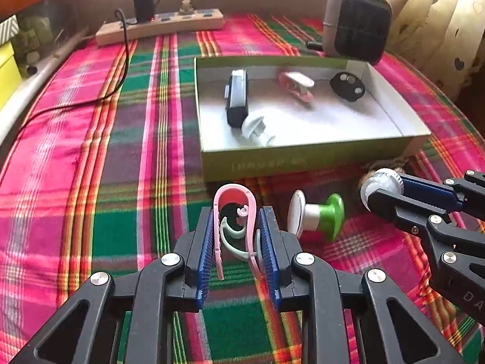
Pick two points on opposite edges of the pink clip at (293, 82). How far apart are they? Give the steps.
Actual size ≈ 4.5 cm
Opposite edges: (278, 73), (311, 93)
Size in the image = √((311 − 278)² + (93 − 73)²) = 39 px
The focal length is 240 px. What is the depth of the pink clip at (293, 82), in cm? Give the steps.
Distance = focal length × actual size ÷ size in the image = 240 × 4.5 ÷ 39 = 27.7 cm
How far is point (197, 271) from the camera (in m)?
0.073
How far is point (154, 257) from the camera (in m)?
0.142
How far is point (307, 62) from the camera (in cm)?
27.4
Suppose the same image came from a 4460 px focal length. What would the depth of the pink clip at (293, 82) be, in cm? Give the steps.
Distance = focal length × actual size ÷ size in the image = 4460 × 4.5 ÷ 39 = 514.6 cm
